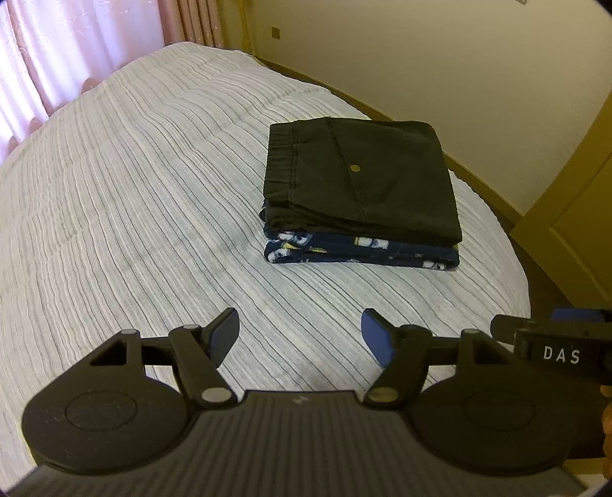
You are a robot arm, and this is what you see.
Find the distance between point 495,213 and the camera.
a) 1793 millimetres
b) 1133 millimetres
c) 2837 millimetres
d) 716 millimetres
b
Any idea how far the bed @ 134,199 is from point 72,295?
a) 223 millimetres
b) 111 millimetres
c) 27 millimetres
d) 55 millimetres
a
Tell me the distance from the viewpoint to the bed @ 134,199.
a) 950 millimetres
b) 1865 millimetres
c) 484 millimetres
c
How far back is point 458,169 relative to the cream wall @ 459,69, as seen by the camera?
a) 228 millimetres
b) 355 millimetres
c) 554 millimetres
b
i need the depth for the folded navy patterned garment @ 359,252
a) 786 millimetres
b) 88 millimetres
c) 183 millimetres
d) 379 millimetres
d
